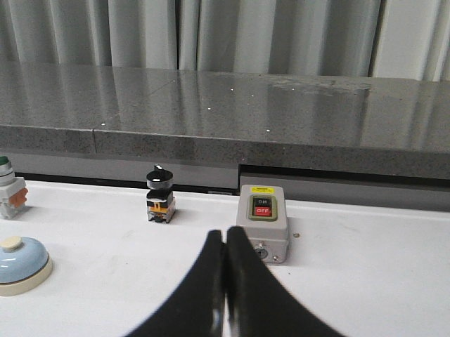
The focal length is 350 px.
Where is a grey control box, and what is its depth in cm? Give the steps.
Position in the image: (261, 210)
Edge pixels: (236, 223), (287, 223)
Size in the image = 287 - 236 = 51 px
Physical size ≈ 5.6 cm
Distance from the camera = focal length × physical size / size in the image = 350 × 5.6 / 51 = 38.4 cm
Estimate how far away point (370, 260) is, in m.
0.405
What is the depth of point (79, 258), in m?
0.400
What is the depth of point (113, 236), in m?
0.439
